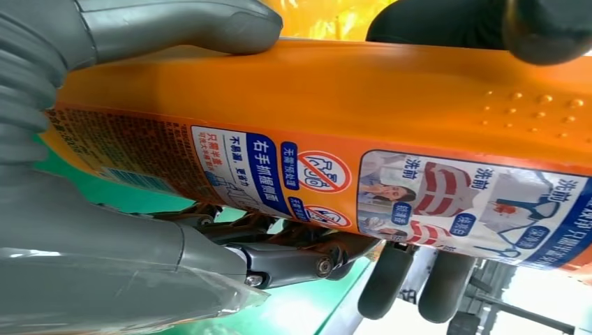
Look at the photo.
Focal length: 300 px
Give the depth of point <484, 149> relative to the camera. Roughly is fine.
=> Roughly 0.07 meters from the viewpoint.
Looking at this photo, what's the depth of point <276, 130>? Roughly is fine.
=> Roughly 0.09 meters.
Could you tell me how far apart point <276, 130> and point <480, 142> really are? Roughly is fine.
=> Close to 0.05 meters.
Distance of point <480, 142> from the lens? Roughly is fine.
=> 0.07 meters, roughly.
